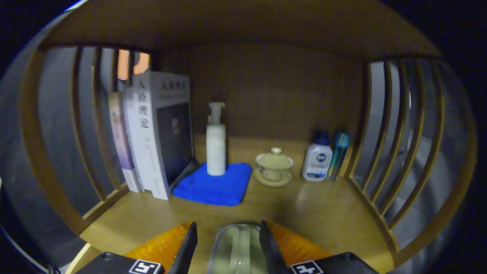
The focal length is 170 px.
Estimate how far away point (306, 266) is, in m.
0.063
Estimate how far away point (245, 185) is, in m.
0.350
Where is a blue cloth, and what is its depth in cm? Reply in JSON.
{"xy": [203, 188], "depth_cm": 31.7}
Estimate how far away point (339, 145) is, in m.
0.332
